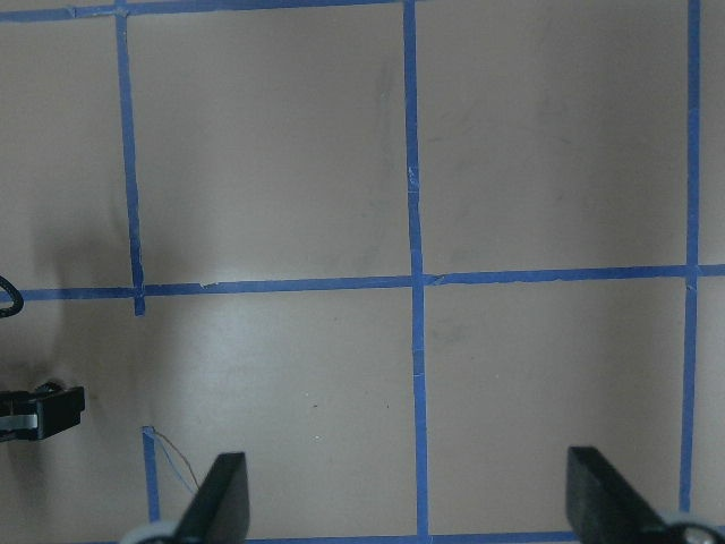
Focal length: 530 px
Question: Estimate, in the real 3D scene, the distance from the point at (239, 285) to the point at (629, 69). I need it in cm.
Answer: They're about 38.0 centimeters apart.

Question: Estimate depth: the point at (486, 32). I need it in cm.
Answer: Maybe 44.1 centimeters.

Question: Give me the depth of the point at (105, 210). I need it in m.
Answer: Roughly 0.459 meters.

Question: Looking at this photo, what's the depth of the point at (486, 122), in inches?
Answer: The depth is 17.6 inches.

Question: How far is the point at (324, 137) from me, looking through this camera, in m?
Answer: Approximately 0.451 meters.

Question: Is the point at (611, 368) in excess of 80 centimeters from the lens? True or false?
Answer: False

